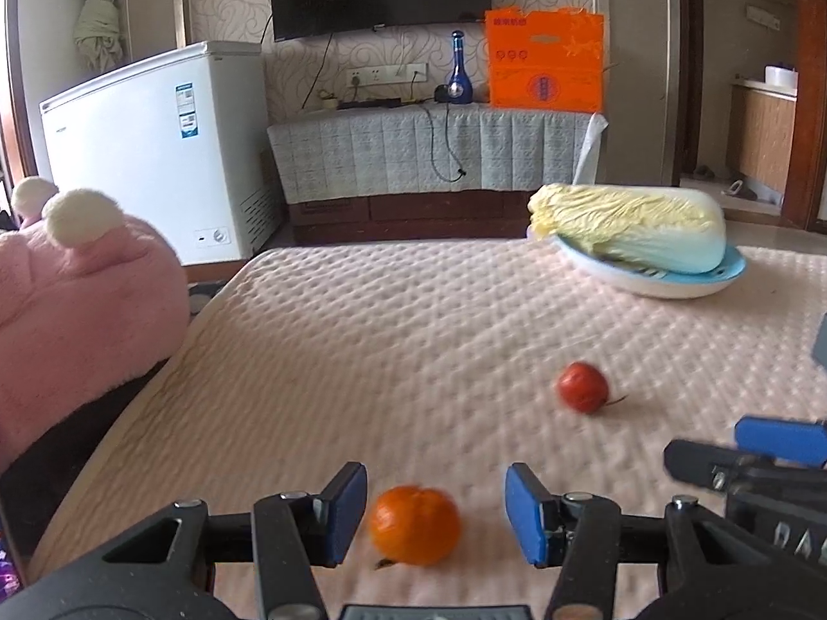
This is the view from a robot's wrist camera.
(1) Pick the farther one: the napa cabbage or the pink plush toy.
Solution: napa cabbage
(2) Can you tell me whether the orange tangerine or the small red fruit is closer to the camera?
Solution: orange tangerine
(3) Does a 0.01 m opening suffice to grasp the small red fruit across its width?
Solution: no
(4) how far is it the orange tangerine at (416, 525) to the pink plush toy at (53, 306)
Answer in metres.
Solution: 0.266
